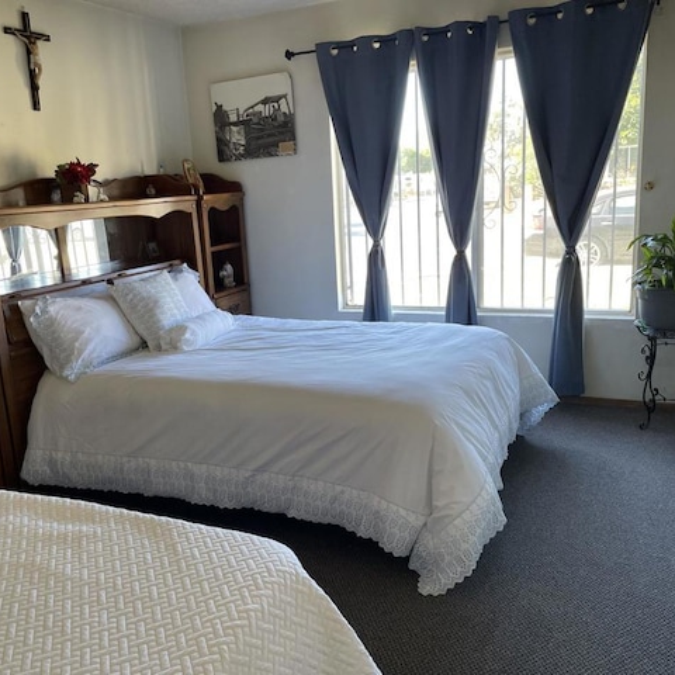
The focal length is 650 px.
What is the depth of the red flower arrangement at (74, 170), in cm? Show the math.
Opposite edges: (54, 172), (97, 172)
Actual size ≈ 22.9 cm
Size in pixels = 97 - 54 = 43 px
Distance = focal length * actual size / size in pixels = 650 * 22.9 / 43 = 346.2 cm
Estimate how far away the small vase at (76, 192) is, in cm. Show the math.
Opposite edges: (60, 193), (88, 193)
Actual size ≈ 15.3 cm
Size in pixels = 88 - 60 = 28 px
Distance = focal length * actual size / size in pixels = 650 * 15.3 / 28 = 355.2 cm
